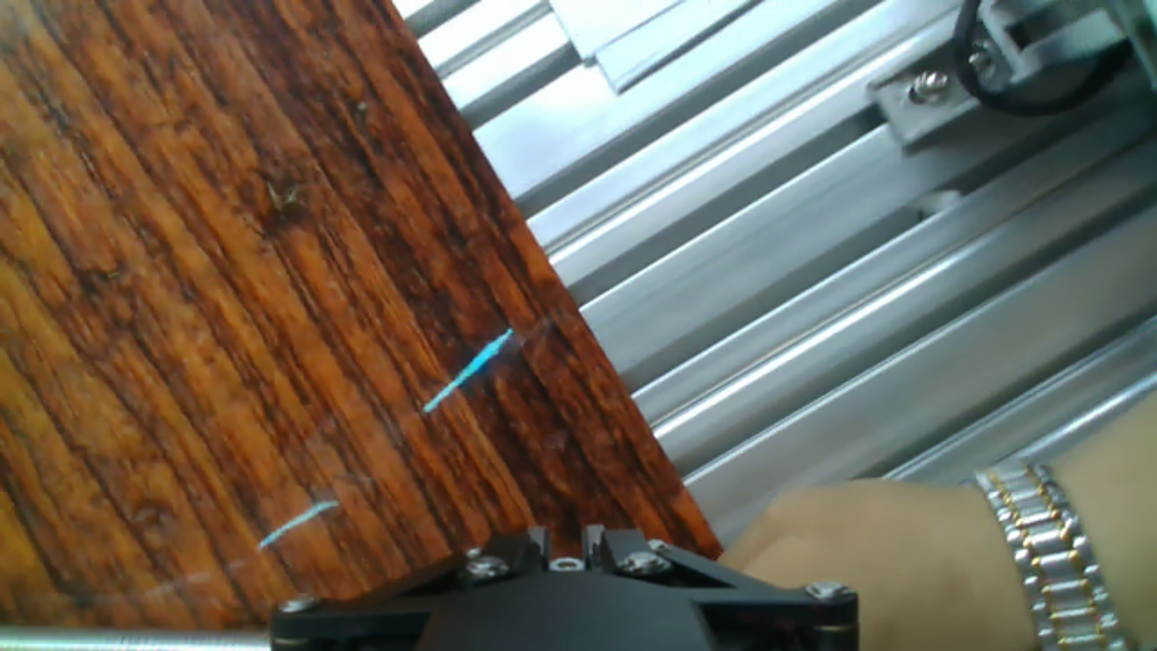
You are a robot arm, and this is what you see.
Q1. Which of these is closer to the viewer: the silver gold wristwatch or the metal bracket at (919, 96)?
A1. the silver gold wristwatch

